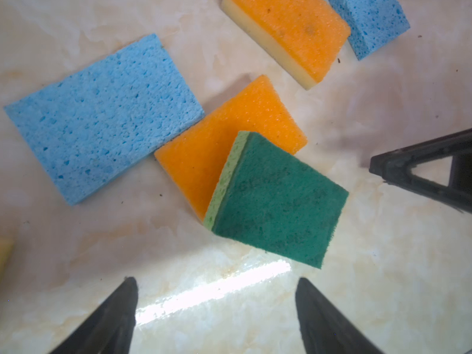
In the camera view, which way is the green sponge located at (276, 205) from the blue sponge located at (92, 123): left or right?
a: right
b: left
a
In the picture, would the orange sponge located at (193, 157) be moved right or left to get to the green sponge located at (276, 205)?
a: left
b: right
b
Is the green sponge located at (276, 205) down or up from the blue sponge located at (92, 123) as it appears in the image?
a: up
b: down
b
